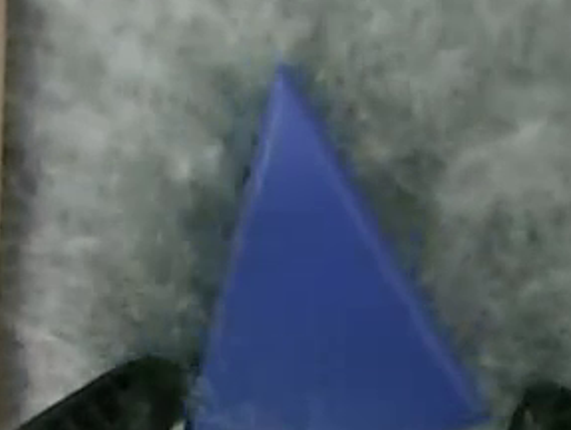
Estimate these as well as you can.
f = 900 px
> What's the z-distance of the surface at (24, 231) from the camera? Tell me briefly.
4.5 inches, roughly.
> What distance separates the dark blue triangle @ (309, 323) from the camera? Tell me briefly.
Around 4.4 inches.
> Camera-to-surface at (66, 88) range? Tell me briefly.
That's 4.2 inches.
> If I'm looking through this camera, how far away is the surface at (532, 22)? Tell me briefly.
4.2 inches from the camera.
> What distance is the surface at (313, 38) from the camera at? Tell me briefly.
Depth: 4.2 inches.
